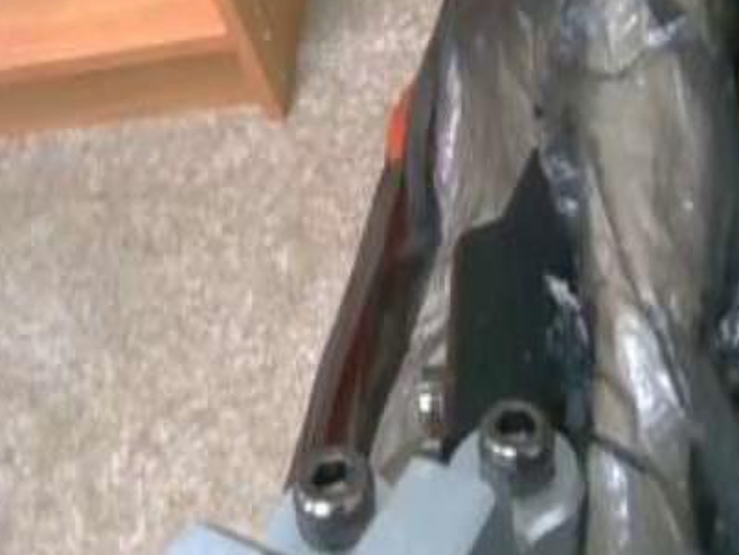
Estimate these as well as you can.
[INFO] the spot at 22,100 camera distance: 69 cm
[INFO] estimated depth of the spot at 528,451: 10 cm
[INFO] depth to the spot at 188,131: 67 cm
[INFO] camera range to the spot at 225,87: 66 cm
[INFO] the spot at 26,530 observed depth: 58 cm
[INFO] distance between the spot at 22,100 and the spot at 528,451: 66 cm
